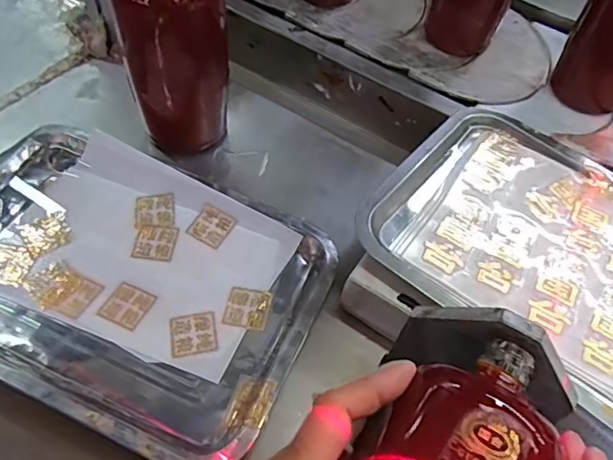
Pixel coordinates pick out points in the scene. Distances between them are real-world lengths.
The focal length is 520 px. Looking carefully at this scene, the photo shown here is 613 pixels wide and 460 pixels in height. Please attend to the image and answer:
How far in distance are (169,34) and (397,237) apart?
0.233 metres

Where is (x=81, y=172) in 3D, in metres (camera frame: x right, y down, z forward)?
(-0.194, -0.050, 0.450)

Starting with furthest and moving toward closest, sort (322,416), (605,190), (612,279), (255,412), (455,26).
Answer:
(455,26), (605,190), (612,279), (255,412), (322,416)

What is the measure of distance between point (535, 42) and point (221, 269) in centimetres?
43.2

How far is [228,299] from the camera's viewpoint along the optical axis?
395 millimetres

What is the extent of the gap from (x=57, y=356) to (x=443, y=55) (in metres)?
0.460

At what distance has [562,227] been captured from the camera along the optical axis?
0.401 m

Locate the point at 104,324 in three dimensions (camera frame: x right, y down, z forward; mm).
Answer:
(-144, 67, 376)

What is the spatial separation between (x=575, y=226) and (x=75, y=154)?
42.5cm

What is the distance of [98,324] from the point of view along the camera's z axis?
376mm

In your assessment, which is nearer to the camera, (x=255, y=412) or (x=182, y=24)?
(x=255, y=412)

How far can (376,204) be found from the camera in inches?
15.15

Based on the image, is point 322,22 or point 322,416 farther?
point 322,22

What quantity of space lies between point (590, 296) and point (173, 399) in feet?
0.979

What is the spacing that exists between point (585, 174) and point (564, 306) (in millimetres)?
132

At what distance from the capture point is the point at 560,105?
521 millimetres

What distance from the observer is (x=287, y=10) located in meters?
0.567

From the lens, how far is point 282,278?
1.340 ft

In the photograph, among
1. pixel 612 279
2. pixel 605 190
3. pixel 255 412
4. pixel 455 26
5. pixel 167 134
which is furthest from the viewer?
pixel 455 26

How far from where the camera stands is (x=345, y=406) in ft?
0.764

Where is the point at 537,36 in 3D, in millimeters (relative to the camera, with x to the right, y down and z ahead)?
(260, -218, 572)

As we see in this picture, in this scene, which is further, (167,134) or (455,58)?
(455,58)

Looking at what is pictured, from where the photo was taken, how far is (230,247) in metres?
0.422
